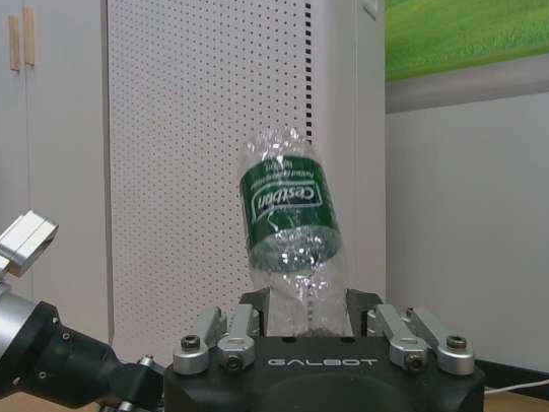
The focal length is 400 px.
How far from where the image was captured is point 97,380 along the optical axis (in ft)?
0.940

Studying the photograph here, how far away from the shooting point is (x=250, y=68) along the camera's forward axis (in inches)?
26.36

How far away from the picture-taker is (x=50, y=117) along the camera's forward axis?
112.8 centimetres

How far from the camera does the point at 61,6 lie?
1.075m

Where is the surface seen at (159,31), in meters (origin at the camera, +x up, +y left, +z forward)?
(0.347, 0.228, 0.799)

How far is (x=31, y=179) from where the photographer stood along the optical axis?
1204mm

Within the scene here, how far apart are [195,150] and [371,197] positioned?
0.347 m

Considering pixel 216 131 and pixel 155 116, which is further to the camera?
pixel 155 116

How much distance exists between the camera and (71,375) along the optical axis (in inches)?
11.13

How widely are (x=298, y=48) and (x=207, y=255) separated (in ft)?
1.285

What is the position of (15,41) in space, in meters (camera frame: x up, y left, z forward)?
(0.500, 0.782, 1.227)

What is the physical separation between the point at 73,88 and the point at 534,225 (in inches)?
46.42

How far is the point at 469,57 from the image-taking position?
94.5 cm

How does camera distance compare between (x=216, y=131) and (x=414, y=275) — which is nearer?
(x=216, y=131)

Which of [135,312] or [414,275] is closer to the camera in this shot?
[135,312]

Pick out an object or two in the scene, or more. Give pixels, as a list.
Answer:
- bottle (289,219)

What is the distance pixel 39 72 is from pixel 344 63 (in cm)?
94.6

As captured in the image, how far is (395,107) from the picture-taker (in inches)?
41.55
